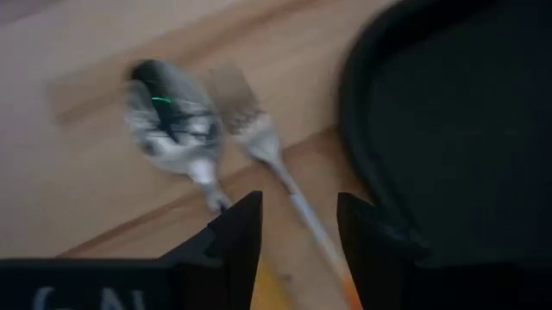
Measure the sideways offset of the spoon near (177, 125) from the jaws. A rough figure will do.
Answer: 0.06 m left
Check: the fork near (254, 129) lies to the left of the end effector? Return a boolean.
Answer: True
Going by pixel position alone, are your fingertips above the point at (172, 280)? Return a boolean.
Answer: True
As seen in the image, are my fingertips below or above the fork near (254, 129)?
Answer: Below
